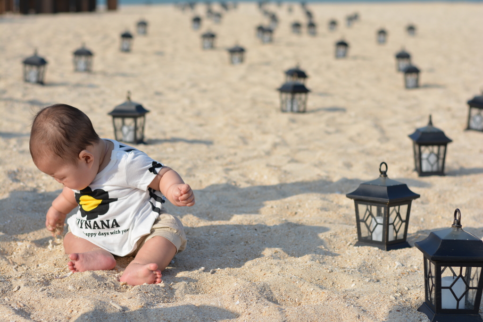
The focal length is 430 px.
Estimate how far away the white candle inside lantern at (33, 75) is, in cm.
701.6
